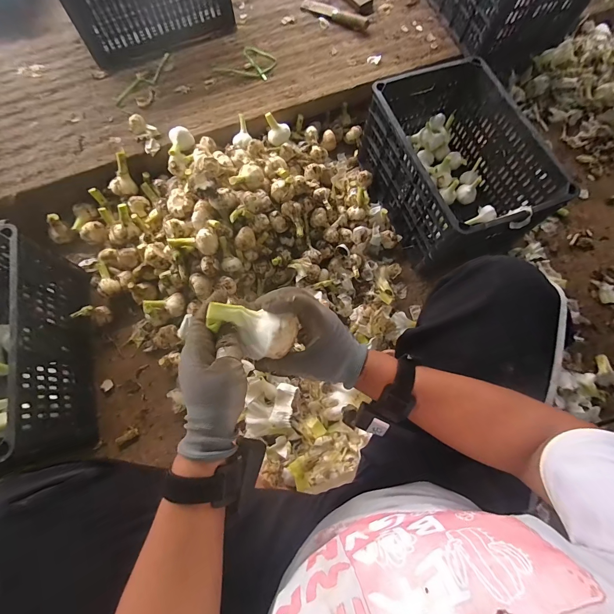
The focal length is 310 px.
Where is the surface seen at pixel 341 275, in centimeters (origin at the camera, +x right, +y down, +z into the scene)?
(9.1, -8.3, 80.8)

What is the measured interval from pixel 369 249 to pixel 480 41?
2.312 feet

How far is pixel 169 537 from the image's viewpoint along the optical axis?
0.886 ft

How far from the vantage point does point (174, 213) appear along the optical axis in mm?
742

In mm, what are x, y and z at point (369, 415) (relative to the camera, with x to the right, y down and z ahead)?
(79, 136, 386)

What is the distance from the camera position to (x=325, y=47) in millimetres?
969

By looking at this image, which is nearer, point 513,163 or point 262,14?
point 513,163

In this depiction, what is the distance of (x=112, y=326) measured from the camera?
0.79 metres

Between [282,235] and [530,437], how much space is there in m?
0.63

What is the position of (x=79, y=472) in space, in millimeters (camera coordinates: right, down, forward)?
(-245, 179, 333)

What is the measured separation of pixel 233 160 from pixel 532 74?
3.531 ft

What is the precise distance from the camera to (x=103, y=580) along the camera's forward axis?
0.30 m

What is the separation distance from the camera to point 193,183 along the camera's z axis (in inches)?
26.81

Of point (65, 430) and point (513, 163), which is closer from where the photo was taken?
point (65, 430)

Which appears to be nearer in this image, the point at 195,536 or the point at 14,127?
the point at 195,536

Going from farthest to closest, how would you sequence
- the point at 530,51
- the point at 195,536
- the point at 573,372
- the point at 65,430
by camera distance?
1. the point at 530,51
2. the point at 573,372
3. the point at 65,430
4. the point at 195,536

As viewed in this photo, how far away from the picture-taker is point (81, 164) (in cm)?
82.4

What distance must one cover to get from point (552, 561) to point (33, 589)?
0.42 meters

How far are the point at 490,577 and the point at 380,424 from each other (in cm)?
21.2

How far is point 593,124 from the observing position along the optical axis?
3.201 ft

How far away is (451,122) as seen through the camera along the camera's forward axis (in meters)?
0.90

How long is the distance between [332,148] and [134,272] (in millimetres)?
665

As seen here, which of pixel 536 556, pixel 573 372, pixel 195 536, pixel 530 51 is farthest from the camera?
pixel 530 51
